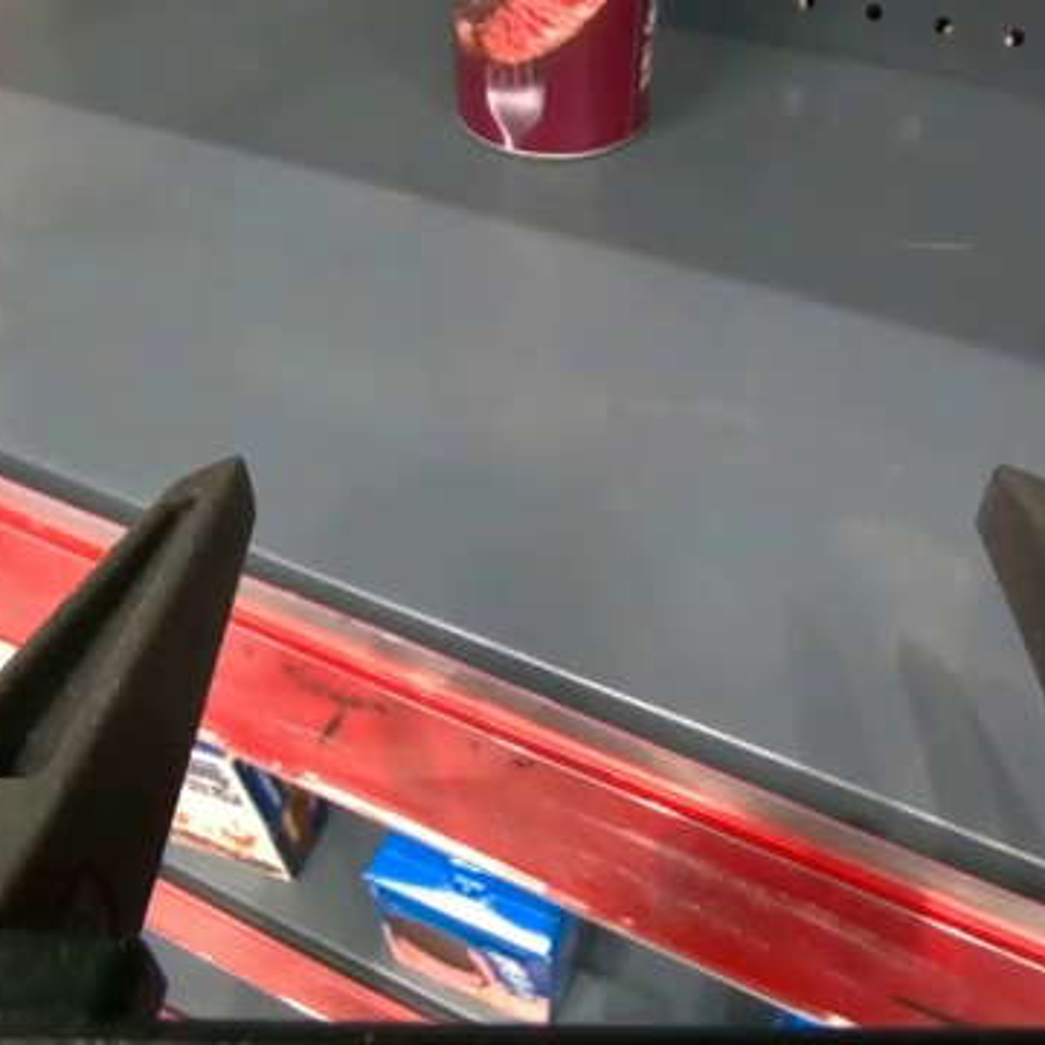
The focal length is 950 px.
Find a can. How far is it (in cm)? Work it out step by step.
Pixel: (550, 53)
Opposite edges: (457, 79), (648, 79)
Size in pixels = 648 − 457 = 191 px
Real size ≈ 5.6 cm
Depth = focal length × real size ÷ size in pixels = 950 × 5.6 ÷ 191 = 27.9 cm
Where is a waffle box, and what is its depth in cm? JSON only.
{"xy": [480, 933], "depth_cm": 41.1}
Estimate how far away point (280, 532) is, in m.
0.186
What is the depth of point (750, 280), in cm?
23.0
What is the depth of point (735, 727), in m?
0.158
